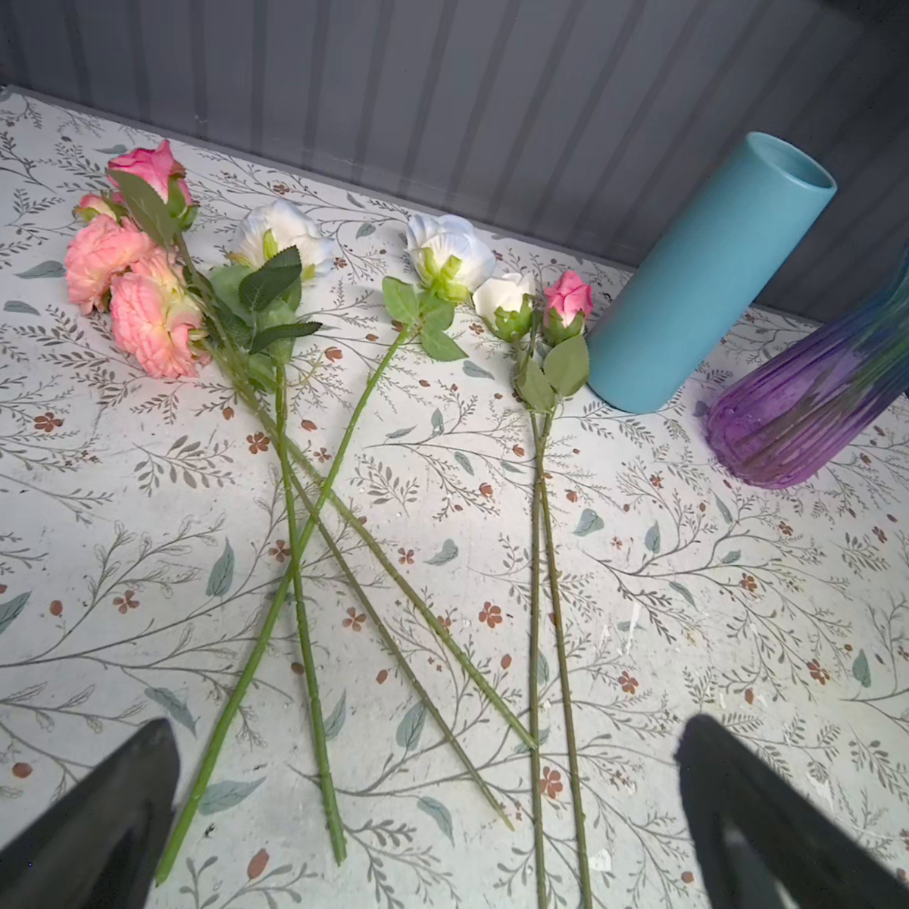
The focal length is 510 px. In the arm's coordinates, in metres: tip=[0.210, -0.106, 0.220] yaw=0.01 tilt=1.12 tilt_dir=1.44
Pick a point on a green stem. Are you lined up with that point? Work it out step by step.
Green stem: pixel (298, 595)
Spot straight below the gripper: (306, 818)
Gap right in the picture ≈ -0.020 m
Gap up in the picture ≈ 0.101 m
Picture right, in the arm's axes = (cos(yaw), sin(yaw)) = (cos(0.01), sin(0.01)) = (1.000, 0.010)
Picture up, in the arm's axes = (-sin(yaw), cos(yaw)) = (-0.010, 1.000)
Move = gap right × picture right + gap up × picture up = -0.020 × (1.000, 0.010) + 0.101 × (-0.010, 1.000) = (-0.021, 0.101) m
New position = tip + move = (0.210, -0.106) + (-0.021, 0.101) = (0.189, -0.005) m
Length of the move = √((-0.021)² + 0.101²) = 0.103 m
Lined up (within 0.02 m)? 0.103 ≥ 0.02, so no
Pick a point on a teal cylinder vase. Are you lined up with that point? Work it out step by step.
Teal cylinder vase: pixel (742, 225)
Spot straight below the gripper: (306, 818)
Gap right in the picture ≈ 0.246 m
Gap up in the picture ≈ 0.323 m
Picture right, in the arm's axes = (cos(yaw), sin(yaw)) = (cos(0.01), sin(0.01)) = (1.000, 0.010)
Picture up, in the arm's axes = (-sin(yaw), cos(yaw)) = (-0.010, 1.000)
Move = gap right × picture right + gap up × picture up = 0.246 × (1.000, 0.010) + 0.323 × (-0.010, 1.000) = (0.243, 0.325) m
New position = tip + move = (0.210, -0.106) + (0.243, 0.325) = (0.453, 0.219) m
Length of the move = √(0.243² + 0.325²) = 0.406 m
Lined up (within 0.02 m)? 0.406 ≥ 0.02, so no
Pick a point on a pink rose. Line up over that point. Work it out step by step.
Pink rose: pixel (106, 244)
Spot straight below the gripper: (306, 818)
Gap right in the picture ≈ -0.179 m
Gap up in the picture ≈ 0.299 m
Picture right, in the arm's axes = (cos(yaw), sin(yaw)) = (cos(0.01), sin(0.01)) = (1.000, 0.010)
Picture up, in the arm's axes = (-sin(yaw), cos(yaw)) = (-0.010, 1.000)
Move = gap right × picture right + gap up × picture up = -0.179 × (1.000, 0.010) + 0.299 × (-0.010, 1.000) = (-0.182, 0.297) m
New position = tip + move = (0.210, -0.106) + (-0.182, 0.297) = (0.028, 0.191) m
Length of the move = √((-0.182)² + 0.297²) = 0.348 m
Lined up before the move (within 0.02 m)? 0.348 ≥ 0.02, so no
